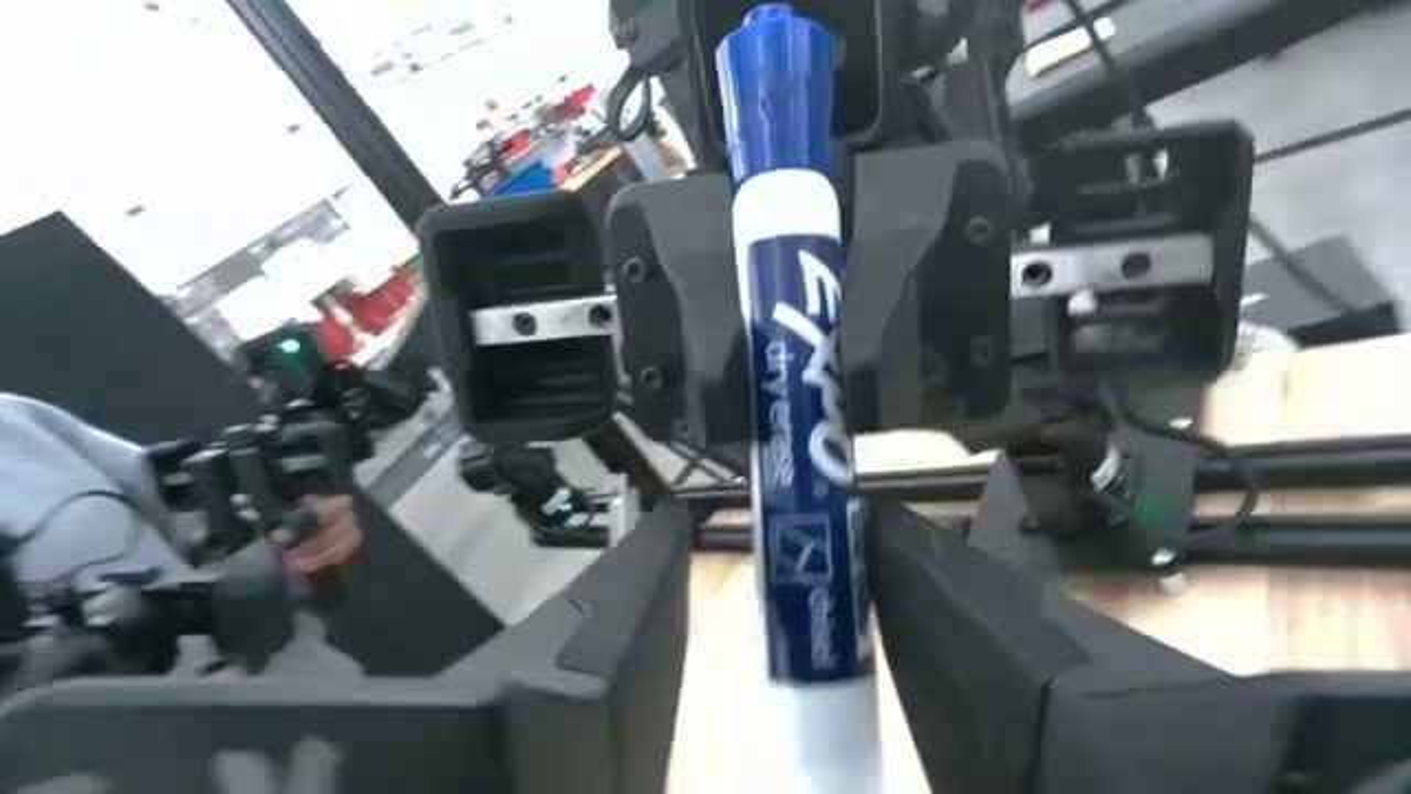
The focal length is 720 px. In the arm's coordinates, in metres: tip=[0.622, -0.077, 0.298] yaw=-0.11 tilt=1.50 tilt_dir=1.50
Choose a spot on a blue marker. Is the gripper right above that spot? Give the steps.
Blue marker: pixel (777, 54)
Where the gripper would land: (776, 521)
Gap right in the image ≈ 0.031 m
Gap up in the image ≈ 0.033 m
Image right, in the arm's axes = (cos(yaw), sin(yaw)) = (cos(-0.11), sin(-0.11)) = (0.994, -0.110)
Image up, in the arm's axes = (-sin(yaw), cos(yaw)) = (0.110, 0.994)
Move = gap right · image right + gap up · image up = 0.031 · (0.994, -0.110) + 0.033 · (0.110, 0.994) = (0.034, 0.029) m
Target = tip + move = (0.622, -0.077) + (0.034, 0.029) = (0.656, -0.048) m
Length of the move = √(0.034² + 0.029²) = 0.045 m
Lined up (within 0.02 m)? 0.045 ≥ 0.02, so no
